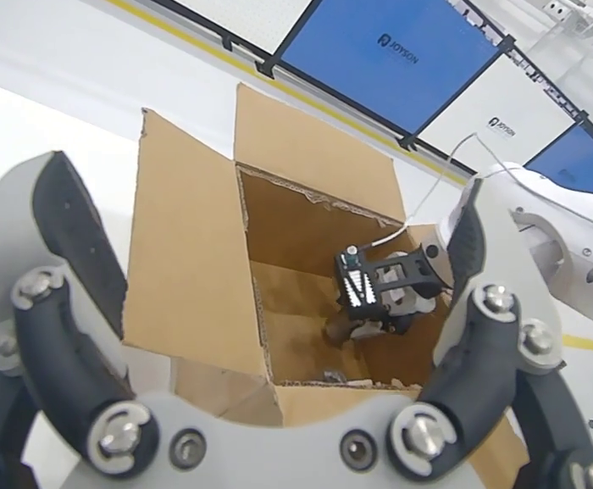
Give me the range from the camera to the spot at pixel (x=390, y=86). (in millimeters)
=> 2897 mm.
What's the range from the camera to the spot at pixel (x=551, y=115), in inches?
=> 134.1 in.
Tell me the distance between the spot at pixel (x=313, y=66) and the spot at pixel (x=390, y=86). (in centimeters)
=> 64.1 cm.
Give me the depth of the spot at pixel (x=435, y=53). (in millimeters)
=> 2730 mm.
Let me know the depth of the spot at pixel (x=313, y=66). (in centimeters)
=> 263.4 cm.
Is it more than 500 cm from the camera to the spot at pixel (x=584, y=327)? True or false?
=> False.
